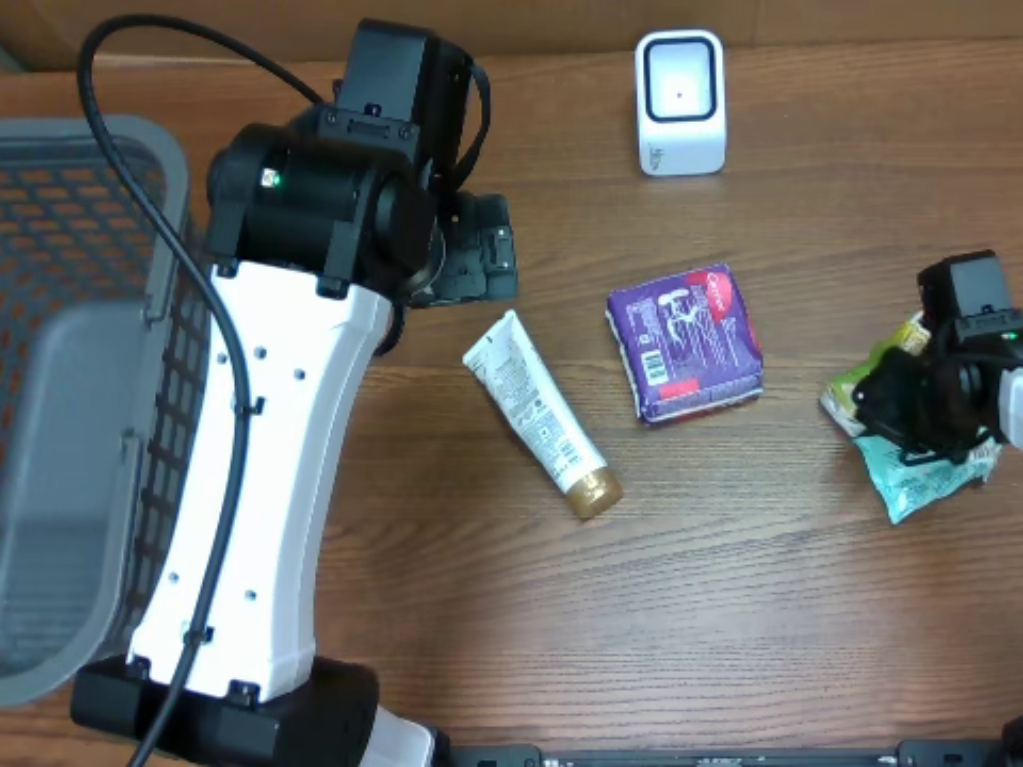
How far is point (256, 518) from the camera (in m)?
0.399
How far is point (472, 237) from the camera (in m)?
0.593
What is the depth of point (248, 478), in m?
0.399
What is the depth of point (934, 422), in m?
0.762
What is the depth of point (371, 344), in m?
0.440
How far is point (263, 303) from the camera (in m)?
0.403
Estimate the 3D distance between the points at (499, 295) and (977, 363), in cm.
31.8
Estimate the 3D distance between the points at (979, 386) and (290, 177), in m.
0.449
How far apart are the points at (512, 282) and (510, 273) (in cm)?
0.6
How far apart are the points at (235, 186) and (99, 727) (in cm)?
22.9
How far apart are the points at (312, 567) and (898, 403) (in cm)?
52.0
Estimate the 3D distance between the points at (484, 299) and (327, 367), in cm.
20.2
